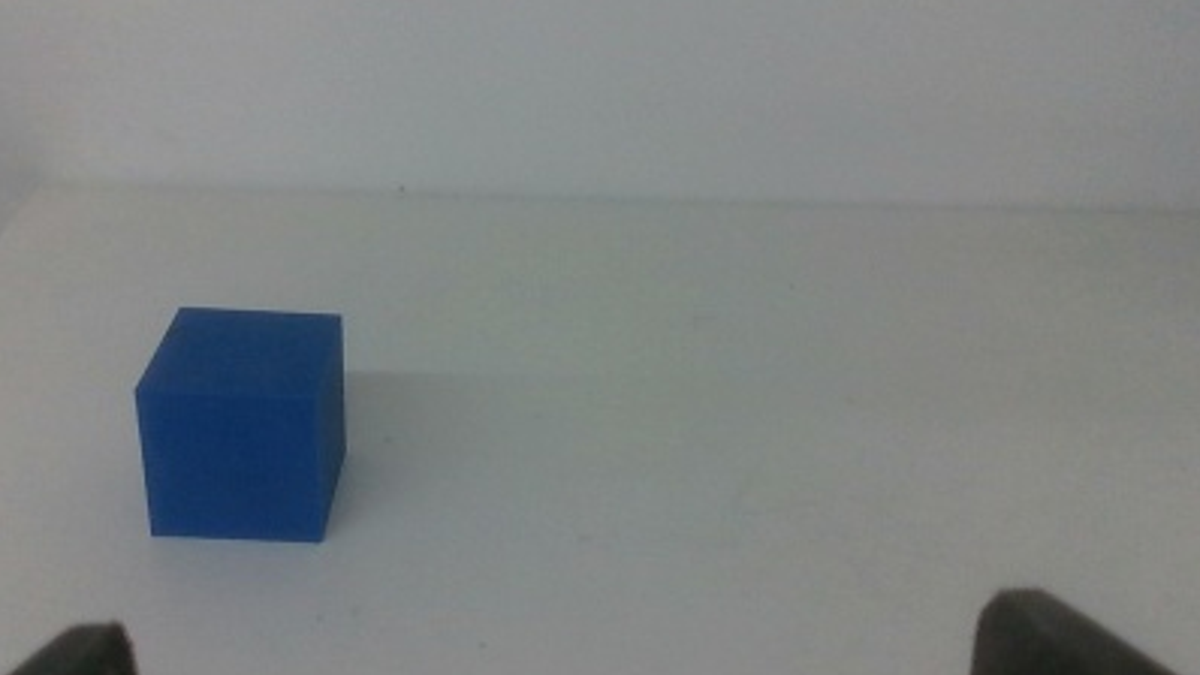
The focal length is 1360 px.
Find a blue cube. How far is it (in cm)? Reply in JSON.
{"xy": [239, 429], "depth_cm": 38.8}
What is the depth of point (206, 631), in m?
0.380
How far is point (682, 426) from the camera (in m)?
0.478
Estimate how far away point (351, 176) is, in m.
0.649
